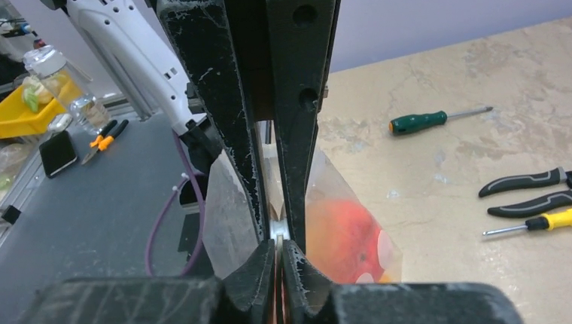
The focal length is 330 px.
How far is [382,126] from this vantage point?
552 millimetres

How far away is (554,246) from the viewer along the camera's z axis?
0.36 meters

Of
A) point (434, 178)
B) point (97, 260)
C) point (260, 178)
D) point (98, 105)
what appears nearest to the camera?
point (260, 178)

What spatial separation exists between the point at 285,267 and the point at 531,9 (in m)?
0.78

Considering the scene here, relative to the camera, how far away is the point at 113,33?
377 mm

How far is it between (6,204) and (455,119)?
892 millimetres

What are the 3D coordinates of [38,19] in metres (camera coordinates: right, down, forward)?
(-0.512, -0.293, 0.663)

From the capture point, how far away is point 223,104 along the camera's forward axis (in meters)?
0.12

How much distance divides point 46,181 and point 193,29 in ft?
2.54

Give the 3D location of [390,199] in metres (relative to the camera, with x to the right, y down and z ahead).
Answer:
(0.145, 0.052, 0.453)

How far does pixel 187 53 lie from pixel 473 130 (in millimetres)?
500

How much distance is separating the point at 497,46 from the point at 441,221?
1.351ft

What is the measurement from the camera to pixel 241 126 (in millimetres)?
130

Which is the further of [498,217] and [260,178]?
[498,217]

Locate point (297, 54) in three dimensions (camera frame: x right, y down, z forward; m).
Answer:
(0.004, -0.037, 0.114)

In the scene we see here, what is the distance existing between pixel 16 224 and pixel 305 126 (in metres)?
0.74

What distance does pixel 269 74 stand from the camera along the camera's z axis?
0.12 m

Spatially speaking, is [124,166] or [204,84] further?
[124,166]

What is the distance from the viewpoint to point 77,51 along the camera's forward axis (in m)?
0.71

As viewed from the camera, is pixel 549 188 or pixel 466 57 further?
pixel 466 57

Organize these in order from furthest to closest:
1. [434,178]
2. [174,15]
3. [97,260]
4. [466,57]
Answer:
[466,57], [97,260], [434,178], [174,15]

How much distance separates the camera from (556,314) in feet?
1.04

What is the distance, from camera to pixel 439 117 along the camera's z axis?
50.9 cm
